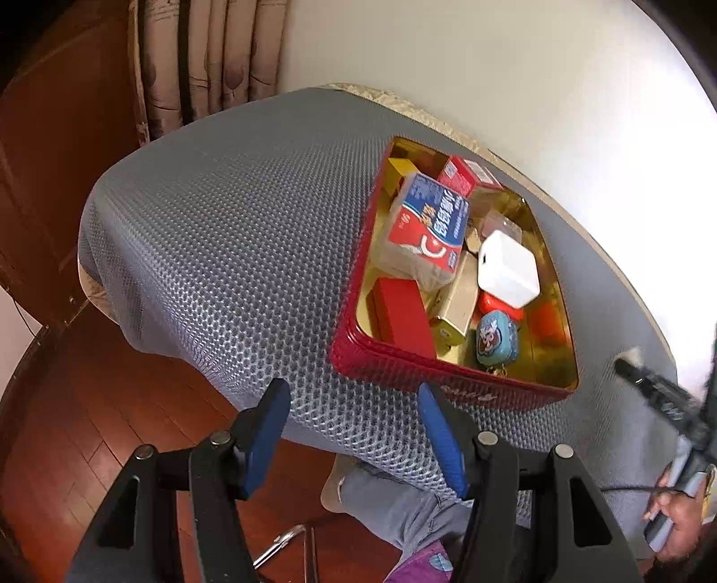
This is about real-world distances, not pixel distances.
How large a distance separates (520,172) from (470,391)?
580 millimetres

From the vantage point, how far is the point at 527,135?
0.420 metres

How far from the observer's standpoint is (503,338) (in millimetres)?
176

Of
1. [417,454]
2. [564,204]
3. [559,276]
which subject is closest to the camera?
[417,454]

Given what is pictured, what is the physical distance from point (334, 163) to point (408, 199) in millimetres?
142

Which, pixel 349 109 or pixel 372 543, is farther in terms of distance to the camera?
pixel 372 543

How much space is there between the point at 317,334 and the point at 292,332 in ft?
0.054

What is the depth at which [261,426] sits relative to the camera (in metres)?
0.079

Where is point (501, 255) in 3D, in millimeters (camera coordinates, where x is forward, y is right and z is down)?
(192, 115, -41)

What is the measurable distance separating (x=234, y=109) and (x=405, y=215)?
14.83 inches

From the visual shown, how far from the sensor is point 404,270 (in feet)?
0.638

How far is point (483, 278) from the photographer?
205 mm

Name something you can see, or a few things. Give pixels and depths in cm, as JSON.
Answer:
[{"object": "white square box", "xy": [507, 268], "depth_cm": 18.7}, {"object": "grey textured mat", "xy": [215, 233], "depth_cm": 20.3}, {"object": "gold bar-shaped case", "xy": [457, 305], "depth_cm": 19.3}, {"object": "small blue pouch", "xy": [496, 338], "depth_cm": 18.1}, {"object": "red box", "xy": [400, 316], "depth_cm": 17.7}, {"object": "red-and-blue wrapped pack", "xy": [426, 224], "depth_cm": 19.3}]

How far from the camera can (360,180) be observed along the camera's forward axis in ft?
0.928

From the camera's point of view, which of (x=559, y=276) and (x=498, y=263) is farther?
(x=559, y=276)

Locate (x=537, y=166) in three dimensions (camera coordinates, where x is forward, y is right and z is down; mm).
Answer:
(454, 408, -317)

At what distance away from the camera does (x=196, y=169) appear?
23.9cm

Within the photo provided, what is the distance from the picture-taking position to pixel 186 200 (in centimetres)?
21.4
